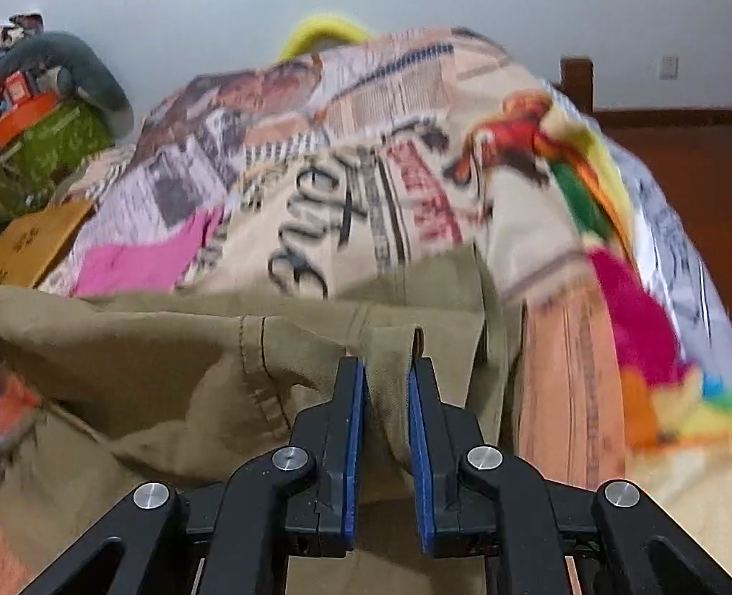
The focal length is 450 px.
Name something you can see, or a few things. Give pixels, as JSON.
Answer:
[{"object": "olive pants", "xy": [190, 363]}]

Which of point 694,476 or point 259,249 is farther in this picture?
point 259,249

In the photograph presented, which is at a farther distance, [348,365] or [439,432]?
[348,365]

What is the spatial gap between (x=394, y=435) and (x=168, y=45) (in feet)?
5.74

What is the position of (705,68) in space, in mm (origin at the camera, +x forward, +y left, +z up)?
(1207, -1349, 877)

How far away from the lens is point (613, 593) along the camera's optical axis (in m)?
0.05

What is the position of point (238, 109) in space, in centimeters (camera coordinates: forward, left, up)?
(70.8, 22.5, 32.5)

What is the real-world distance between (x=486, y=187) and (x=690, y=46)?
1601 millimetres

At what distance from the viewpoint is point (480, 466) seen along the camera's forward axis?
0.247ft

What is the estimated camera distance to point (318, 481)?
7.6 cm

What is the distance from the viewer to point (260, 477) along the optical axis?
0.241ft

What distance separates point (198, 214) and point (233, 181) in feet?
0.46

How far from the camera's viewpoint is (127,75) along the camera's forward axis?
4.743 feet

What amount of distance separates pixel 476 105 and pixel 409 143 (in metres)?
0.10

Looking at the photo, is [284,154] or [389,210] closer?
[389,210]

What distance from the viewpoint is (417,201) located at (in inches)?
16.62

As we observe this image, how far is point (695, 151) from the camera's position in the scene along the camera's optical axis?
4.155 feet

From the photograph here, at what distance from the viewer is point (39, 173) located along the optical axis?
4.144ft
